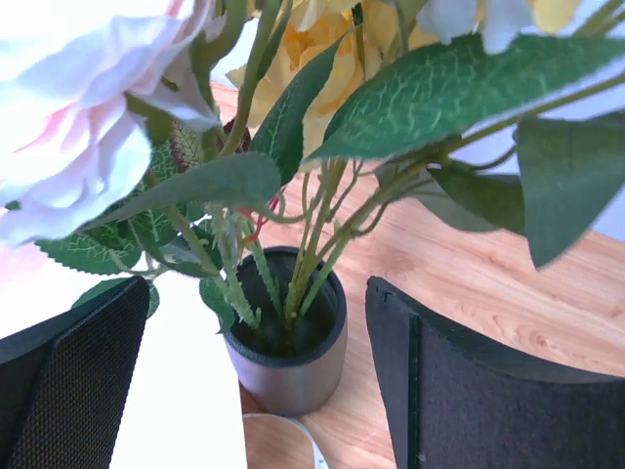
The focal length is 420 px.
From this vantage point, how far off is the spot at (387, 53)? About 144mm.
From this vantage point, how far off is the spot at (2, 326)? About 422mm.
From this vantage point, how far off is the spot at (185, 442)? About 380mm.
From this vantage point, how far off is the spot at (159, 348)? About 419mm.
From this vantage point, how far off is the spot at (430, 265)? About 475mm.
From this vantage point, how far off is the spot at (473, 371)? About 74mm.
